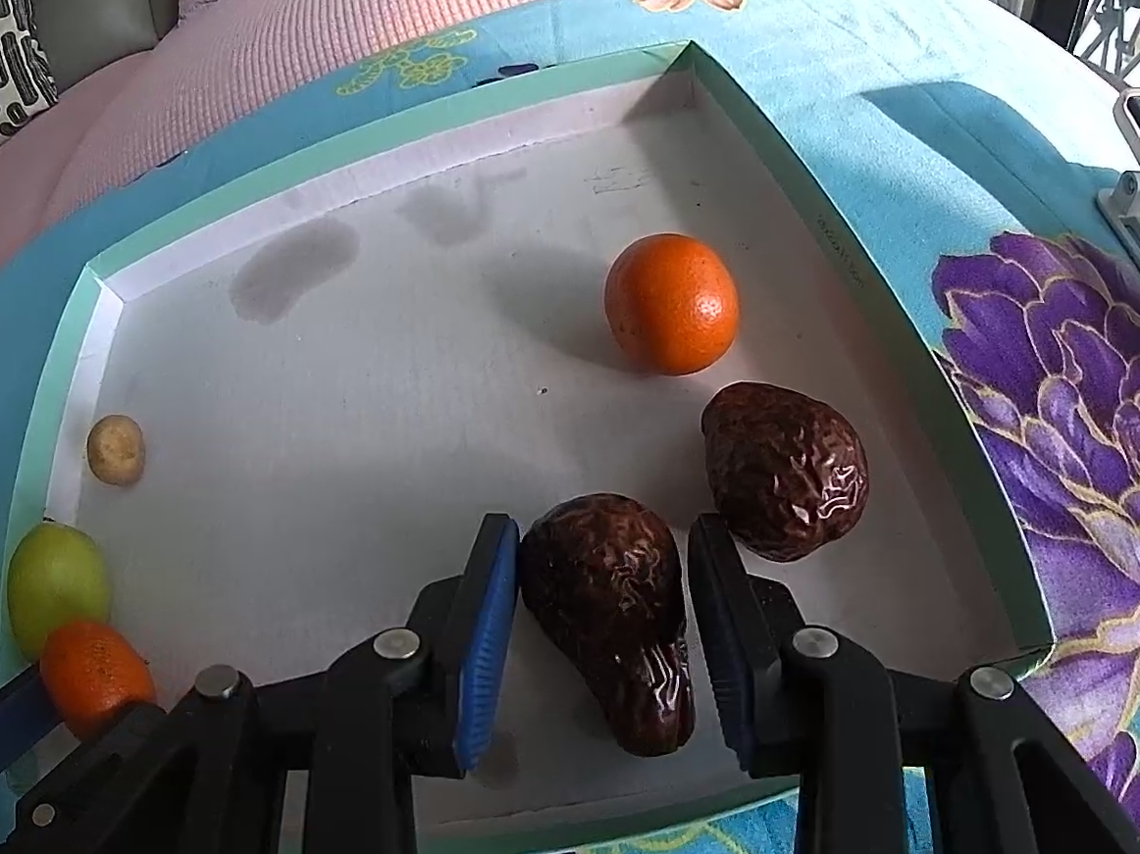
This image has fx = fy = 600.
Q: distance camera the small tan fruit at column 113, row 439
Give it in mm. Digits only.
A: 156
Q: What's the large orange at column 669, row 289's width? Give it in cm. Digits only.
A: 3.2
